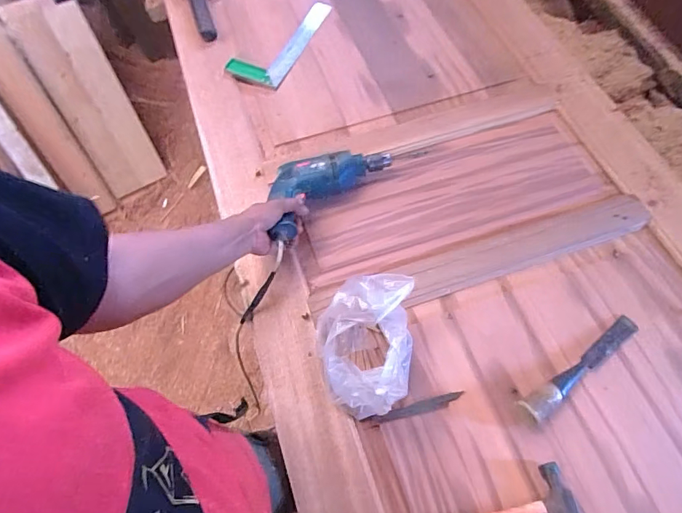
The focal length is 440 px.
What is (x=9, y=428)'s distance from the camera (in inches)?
7.07

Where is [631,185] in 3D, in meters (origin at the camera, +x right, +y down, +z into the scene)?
(0.558, -0.135, 0.841)

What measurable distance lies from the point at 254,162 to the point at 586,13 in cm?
148.0

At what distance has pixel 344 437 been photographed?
624 millimetres

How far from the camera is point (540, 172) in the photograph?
86.7 centimetres

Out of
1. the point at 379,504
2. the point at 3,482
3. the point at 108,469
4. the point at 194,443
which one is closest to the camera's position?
the point at 3,482

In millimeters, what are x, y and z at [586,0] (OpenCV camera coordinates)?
(897, -928, 1624)

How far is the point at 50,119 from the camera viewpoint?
5.748 feet

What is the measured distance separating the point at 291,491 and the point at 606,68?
1317mm

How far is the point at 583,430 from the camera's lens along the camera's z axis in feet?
2.029

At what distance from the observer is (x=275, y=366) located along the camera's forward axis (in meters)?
0.678

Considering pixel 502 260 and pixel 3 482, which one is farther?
pixel 502 260

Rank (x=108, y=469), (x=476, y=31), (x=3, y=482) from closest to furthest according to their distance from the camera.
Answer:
(x=3, y=482) → (x=108, y=469) → (x=476, y=31)

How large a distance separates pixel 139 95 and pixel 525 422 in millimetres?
2396

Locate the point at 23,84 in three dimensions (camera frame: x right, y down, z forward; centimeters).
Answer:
(-117.9, -63.8, 168.1)

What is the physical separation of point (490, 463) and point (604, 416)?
18.9 cm

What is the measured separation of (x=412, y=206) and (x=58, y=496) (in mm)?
710

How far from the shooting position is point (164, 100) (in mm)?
2289

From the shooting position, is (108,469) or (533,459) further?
(533,459)

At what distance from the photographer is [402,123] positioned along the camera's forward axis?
3.063 feet

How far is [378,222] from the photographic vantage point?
803 millimetres

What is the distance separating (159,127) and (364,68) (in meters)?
1.586

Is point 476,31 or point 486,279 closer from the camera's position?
point 486,279
